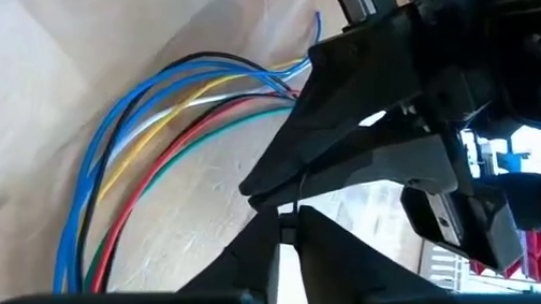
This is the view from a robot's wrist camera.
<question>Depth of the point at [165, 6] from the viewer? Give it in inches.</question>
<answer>Around 5.9 in.</answer>
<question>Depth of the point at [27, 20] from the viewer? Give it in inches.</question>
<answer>Around 4.2 in.</answer>
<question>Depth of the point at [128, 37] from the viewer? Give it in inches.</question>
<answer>Around 5.3 in.</answer>
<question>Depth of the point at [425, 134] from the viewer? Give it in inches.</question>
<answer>Around 5.6 in.</answer>
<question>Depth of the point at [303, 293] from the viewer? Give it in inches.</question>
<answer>Around 8.9 in.</answer>
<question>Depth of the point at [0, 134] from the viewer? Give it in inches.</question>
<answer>Around 3.8 in.</answer>
